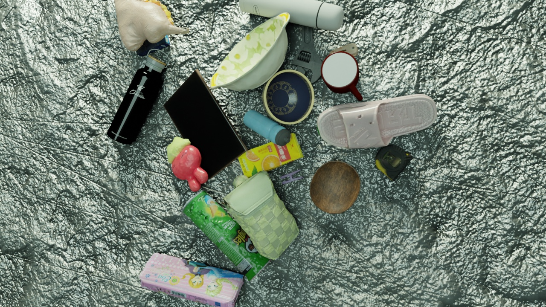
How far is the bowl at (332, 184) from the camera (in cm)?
83.8
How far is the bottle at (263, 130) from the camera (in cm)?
83.2
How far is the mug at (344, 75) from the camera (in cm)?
79.8
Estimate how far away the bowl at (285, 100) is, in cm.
83.3
